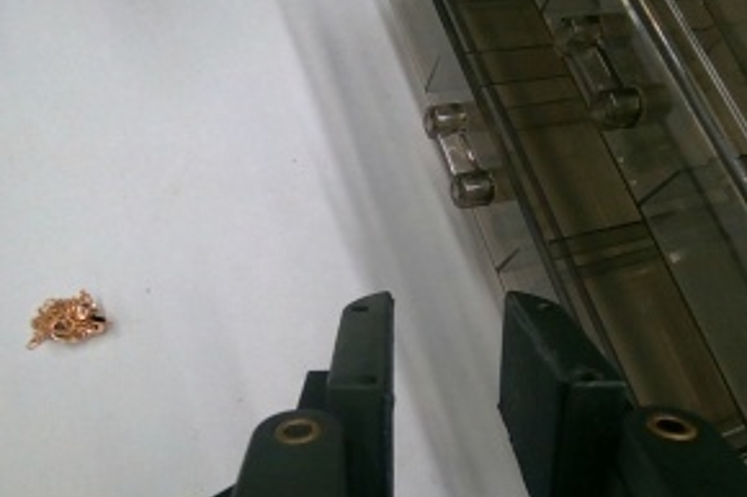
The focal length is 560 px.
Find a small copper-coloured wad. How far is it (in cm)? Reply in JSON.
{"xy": [70, 320], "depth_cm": 18.3}
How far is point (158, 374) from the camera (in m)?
0.185
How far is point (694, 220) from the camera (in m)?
0.144
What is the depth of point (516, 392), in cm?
9.2
